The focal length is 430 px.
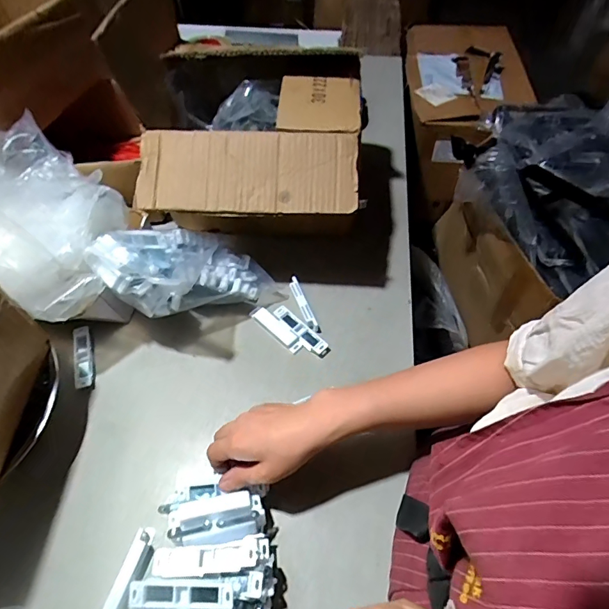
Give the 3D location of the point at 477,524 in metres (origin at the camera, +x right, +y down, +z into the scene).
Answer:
(0.094, 0.120, 0.236)

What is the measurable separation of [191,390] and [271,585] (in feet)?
0.81

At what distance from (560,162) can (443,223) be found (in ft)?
1.26

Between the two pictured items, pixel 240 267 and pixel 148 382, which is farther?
pixel 240 267

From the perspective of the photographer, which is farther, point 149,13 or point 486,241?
point 486,241

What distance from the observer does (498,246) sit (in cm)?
80.5

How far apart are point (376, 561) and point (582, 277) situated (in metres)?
0.54

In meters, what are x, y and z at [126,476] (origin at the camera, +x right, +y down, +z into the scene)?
(-0.215, 0.209, 0.525)

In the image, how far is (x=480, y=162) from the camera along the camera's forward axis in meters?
0.76

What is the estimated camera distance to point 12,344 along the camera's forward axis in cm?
45.4

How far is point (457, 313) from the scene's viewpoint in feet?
3.27

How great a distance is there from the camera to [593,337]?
0.901ft

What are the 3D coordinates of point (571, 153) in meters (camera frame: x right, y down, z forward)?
(0.504, -0.284, 0.817)

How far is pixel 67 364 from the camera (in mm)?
600

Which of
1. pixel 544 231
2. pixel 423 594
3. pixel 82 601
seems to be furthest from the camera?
pixel 544 231

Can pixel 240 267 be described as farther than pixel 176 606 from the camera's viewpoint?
Yes

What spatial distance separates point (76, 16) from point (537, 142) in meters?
0.83

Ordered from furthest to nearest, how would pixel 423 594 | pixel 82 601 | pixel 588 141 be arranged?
pixel 588 141
pixel 82 601
pixel 423 594

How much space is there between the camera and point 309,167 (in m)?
0.56

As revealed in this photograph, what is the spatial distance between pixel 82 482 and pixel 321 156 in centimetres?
49.6

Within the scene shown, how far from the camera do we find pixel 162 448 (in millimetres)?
538

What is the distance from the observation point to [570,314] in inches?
13.33

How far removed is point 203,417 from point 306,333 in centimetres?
17.7
